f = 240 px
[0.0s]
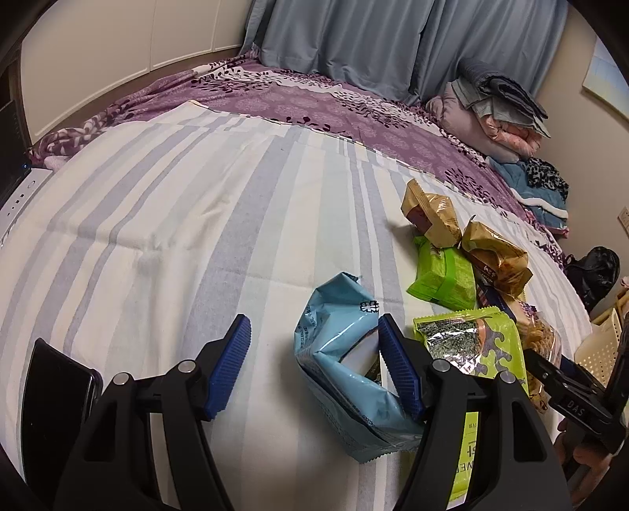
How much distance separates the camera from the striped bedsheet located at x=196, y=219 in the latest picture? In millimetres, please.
Around 192 millimeters
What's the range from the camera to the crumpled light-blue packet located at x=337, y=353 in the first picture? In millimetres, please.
Around 91 millimeters
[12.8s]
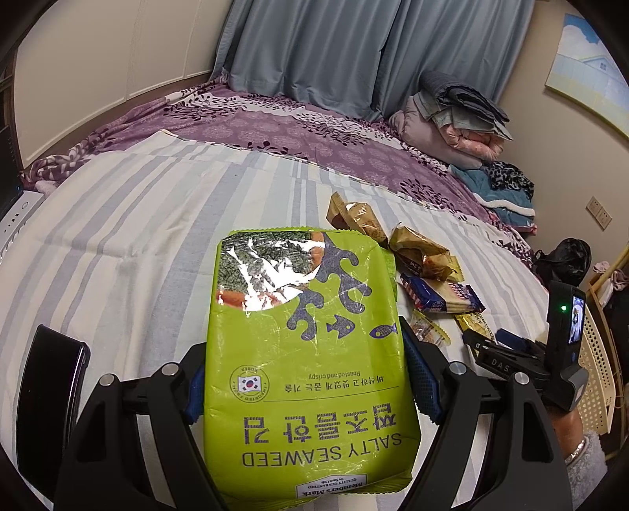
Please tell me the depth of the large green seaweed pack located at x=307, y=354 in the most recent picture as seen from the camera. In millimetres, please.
Around 84 millimeters
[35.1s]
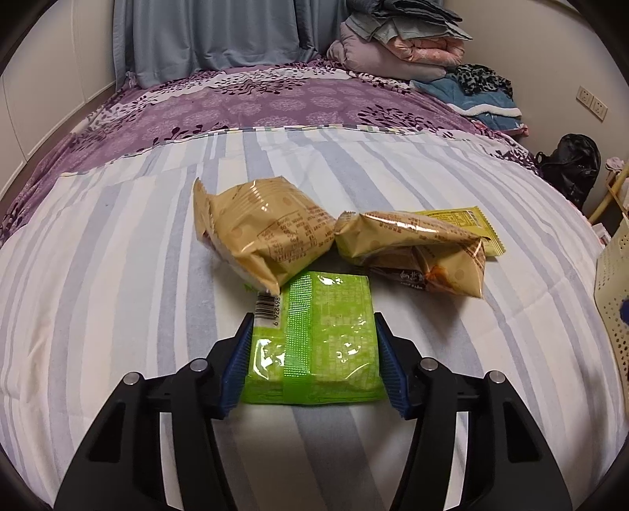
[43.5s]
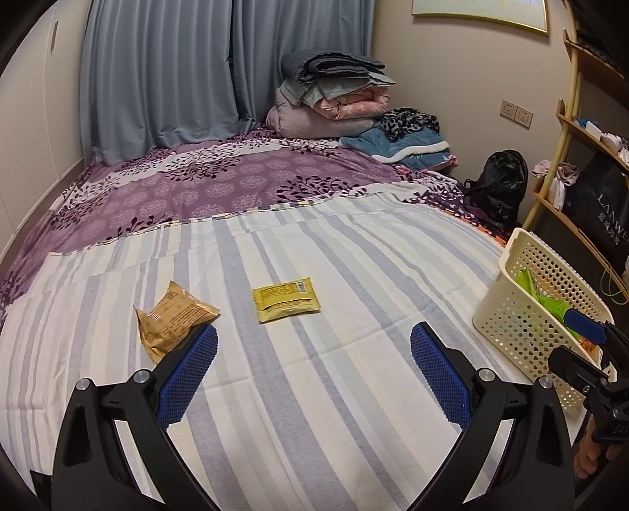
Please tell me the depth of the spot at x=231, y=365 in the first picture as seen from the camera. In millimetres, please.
Around 86 millimeters
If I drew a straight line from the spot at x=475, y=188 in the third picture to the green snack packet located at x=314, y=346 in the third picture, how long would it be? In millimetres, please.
Around 278 millimeters
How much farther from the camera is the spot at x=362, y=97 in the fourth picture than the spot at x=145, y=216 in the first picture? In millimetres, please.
938 millimeters
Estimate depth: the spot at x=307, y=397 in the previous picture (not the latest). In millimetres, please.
Around 93 millimeters
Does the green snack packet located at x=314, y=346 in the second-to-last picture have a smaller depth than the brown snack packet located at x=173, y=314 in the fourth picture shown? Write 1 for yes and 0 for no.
1
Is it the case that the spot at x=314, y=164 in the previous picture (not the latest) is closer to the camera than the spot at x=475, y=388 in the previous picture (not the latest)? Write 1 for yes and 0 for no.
0
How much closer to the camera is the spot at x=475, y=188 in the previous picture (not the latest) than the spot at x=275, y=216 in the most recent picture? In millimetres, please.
369 millimeters
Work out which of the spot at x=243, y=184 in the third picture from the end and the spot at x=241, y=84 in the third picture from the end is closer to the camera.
The spot at x=243, y=184 in the third picture from the end
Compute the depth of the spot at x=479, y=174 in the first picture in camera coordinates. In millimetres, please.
Around 798 millimeters
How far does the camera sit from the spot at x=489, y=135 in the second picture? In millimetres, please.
Around 1018 millimeters
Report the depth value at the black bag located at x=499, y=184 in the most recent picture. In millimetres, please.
Around 708 millimeters
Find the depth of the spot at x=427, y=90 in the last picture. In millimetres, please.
Around 1049 millimeters
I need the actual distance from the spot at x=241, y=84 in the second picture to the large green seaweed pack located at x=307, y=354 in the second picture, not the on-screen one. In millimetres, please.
Around 1464 millimeters
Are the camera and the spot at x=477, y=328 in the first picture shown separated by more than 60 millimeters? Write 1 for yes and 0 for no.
1
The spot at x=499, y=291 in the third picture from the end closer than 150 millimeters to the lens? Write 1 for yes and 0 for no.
0
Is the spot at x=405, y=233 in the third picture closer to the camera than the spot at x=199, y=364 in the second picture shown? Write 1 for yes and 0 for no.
0
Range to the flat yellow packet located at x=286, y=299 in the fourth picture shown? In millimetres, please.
Around 295 millimeters
